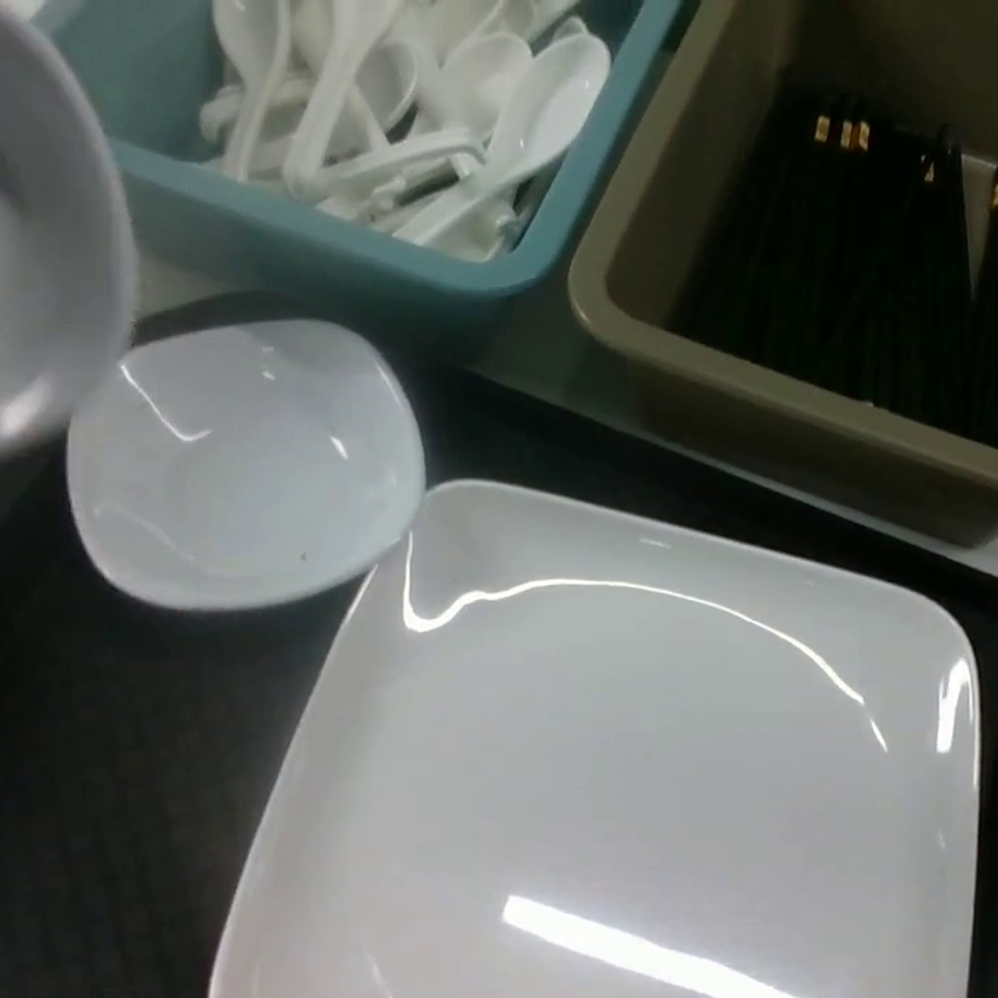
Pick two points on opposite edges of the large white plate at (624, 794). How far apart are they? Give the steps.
Actual size ≈ 24.8 cm
Opposite edges: (294, 740), (977, 740)
Size in the image = 977 − 294 = 683 px
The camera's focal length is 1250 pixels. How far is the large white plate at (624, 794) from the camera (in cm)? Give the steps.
Depth = focal length × actual size ÷ size in the image = 1250 × 24.8 ÷ 683 = 45.4 cm
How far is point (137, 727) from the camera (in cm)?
44.2
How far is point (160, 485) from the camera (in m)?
0.476
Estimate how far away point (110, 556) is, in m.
0.443
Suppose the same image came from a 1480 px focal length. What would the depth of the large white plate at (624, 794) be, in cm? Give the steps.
Depth = focal length × actual size ÷ size in the image = 1480 × 24.8 ÷ 683 = 53.7 cm
